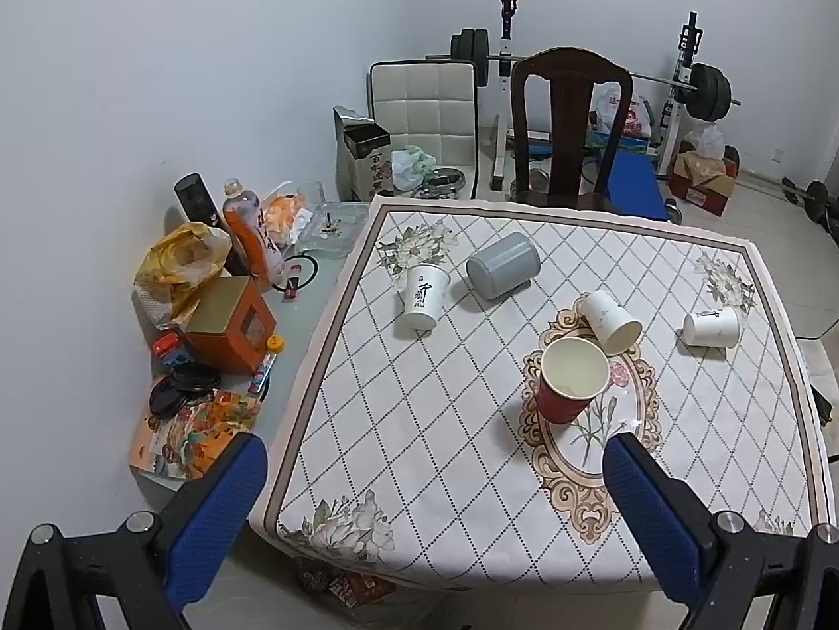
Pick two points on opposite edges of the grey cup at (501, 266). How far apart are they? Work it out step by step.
True span ≈ 8.6 cm
Endpoints: (489, 245), (515, 289)
Apparent span = √((515 - 489)² + (289 - 245)²) = 51 px
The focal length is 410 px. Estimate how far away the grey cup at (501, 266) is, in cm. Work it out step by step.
Distance = focal length × true span / apparent span = 410 × 8.6 / 51 = 69.1 cm
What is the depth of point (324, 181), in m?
1.200
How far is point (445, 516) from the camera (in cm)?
47.8
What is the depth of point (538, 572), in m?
0.420
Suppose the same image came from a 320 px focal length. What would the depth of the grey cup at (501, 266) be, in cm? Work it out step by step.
Distance = focal length × true span / apparent span = 320 × 8.6 / 51 = 54.0 cm
